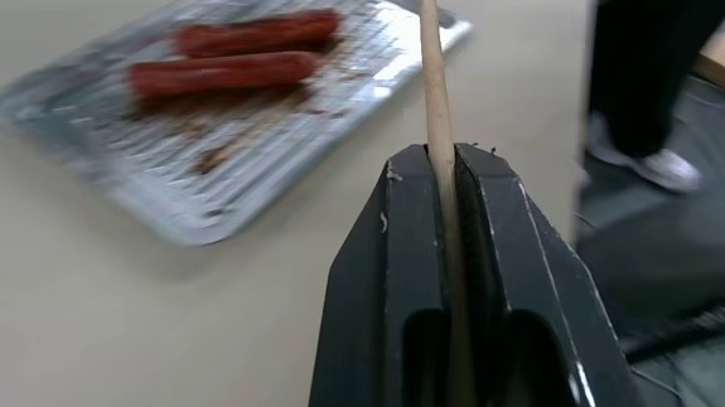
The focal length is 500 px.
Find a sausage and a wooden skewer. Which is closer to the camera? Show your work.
Sausage: at (307, 28), depth: about 28.6 cm
Wooden skewer: at (460, 393), depth: about 6.6 cm
Compare the depths: 6.6 < 28.6
Closer to the camera: wooden skewer
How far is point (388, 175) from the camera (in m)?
0.079
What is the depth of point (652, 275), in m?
0.412
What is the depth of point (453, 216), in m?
0.082
